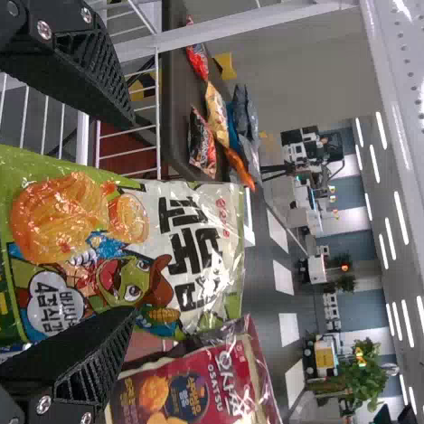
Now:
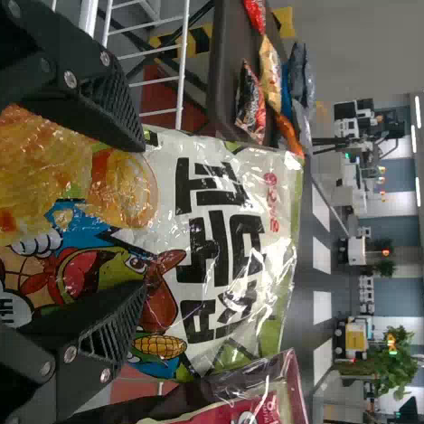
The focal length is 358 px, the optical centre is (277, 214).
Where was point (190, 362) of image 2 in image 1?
[182, 325]
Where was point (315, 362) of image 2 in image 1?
[287, 386]
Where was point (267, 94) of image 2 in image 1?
[215, 133]
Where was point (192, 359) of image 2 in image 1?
[184, 322]
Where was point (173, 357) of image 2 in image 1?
[172, 322]
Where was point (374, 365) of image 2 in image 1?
[346, 380]
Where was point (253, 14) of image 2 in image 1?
[197, 64]
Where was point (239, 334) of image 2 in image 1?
[212, 305]
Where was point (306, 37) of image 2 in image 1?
[246, 77]
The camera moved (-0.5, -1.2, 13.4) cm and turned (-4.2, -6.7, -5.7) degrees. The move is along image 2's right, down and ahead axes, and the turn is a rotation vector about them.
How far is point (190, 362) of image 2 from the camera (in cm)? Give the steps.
In image 1: (182, 325)
Lens distortion: small
Without the rotation = (182, 325) rotated by (4.2, 6.7, 5.7) degrees = (218, 287)
Disparity in y = 287 - 362 = -75 px
Pixels from centre = 287 - 214 = 73 px
Depth = (focal length * move down - pixels from centre * move ahead) / disparity = (358 * (-1.2) - 73 * 13.4) / (-75) = (-429.6 - 978.2) / (-75) = -1407.8 / (-75) = 18.8 cm
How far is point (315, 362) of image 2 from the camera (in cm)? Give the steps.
In image 1: (287, 386)
Lens distortion: small
Without the rotation = (287, 386) rotated by (4.2, 6.7, 5.7) degrees = (313, 358)
Disparity in y = 358 - 362 = -4 px, too small to triangulate
Depth ≈ 552.3 cm
